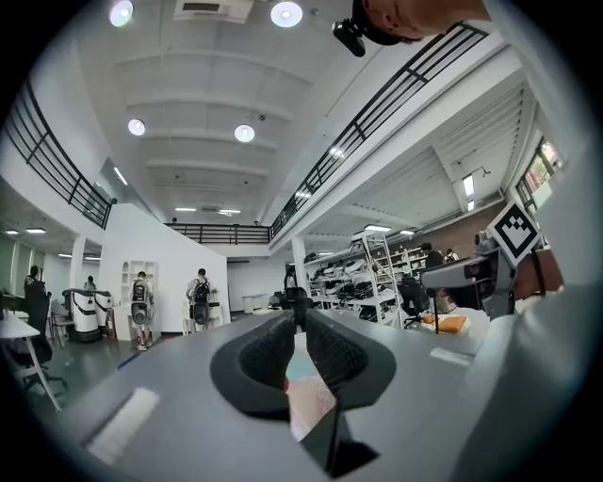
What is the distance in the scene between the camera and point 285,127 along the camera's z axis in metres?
4.327

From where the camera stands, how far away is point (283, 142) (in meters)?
4.835

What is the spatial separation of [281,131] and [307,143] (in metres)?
1.613

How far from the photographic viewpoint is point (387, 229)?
4005mm

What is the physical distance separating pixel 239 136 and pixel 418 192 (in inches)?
187.20

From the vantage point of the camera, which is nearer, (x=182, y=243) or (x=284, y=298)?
(x=284, y=298)

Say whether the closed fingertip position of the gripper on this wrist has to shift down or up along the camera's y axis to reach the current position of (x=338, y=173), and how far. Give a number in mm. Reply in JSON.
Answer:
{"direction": "up", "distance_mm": 1128}

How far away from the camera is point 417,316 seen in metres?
2.249

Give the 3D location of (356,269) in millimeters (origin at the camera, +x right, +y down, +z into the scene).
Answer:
(897, 486, 2206)

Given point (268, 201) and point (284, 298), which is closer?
point (284, 298)

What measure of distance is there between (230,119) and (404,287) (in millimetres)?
6774

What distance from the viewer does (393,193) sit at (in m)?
2.742

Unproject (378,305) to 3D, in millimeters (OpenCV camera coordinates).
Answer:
(1032, 884, 1682)

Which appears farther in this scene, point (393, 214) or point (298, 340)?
point (393, 214)

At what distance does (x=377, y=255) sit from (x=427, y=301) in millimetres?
3599

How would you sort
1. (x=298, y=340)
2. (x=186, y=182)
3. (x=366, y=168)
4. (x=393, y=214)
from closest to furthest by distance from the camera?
(x=298, y=340) < (x=366, y=168) < (x=393, y=214) < (x=186, y=182)

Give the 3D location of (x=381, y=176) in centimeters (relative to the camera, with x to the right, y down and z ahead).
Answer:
(111.0, -89.0, 174.0)

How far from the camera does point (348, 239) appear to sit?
560.3 cm

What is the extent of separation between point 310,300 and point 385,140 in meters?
2.259

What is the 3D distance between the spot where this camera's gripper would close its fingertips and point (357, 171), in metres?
2.257

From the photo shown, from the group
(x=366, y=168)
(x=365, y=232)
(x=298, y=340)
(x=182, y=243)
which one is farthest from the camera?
(x=182, y=243)

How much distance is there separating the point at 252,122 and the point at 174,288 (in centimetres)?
555.6

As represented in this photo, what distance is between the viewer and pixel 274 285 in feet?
21.106

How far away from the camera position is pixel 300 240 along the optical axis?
3797 millimetres

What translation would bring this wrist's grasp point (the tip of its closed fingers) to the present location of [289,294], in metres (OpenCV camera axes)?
(-0.156, 0.627, 1.600)

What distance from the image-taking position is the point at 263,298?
597.6 centimetres

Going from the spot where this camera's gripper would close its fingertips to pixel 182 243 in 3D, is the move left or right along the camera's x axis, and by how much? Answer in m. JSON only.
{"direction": "left", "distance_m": 3.181}
